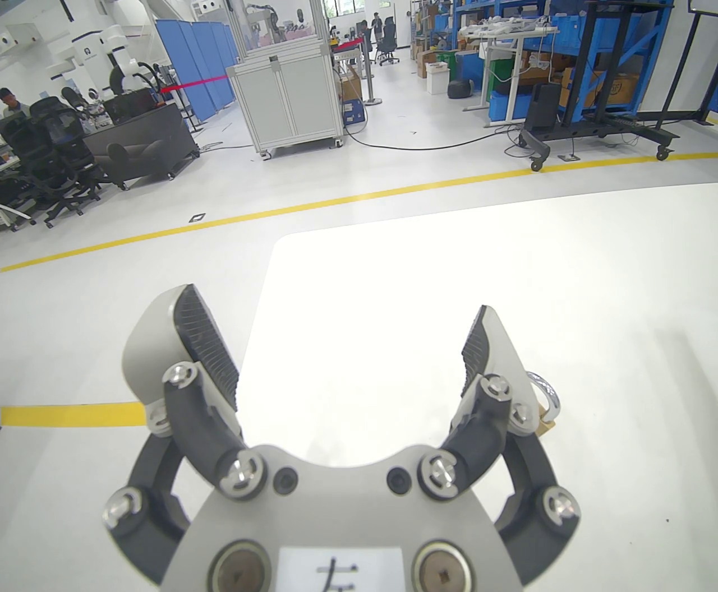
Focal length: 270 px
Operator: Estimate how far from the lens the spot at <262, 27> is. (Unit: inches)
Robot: approx. 88.9 in
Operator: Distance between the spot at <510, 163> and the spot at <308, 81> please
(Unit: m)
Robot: approx. 1.925 m
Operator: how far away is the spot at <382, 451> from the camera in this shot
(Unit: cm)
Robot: approx. 23.3 cm
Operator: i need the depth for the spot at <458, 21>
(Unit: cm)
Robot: approx. 370.7 cm
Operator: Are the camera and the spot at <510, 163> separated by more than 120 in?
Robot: no
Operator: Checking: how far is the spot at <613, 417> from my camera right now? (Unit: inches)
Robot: approx. 8.4 in
